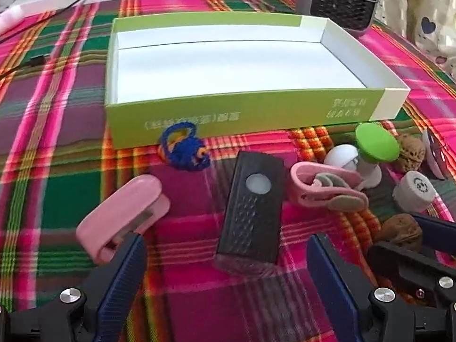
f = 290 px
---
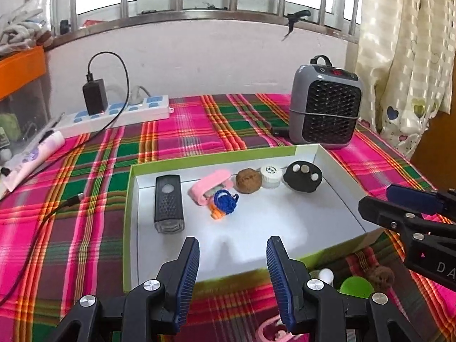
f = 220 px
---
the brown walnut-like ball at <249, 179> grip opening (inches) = 1.1
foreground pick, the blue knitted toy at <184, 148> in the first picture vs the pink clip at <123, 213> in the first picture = pink clip
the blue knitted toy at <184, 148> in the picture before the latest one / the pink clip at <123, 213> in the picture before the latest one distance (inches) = 2.1
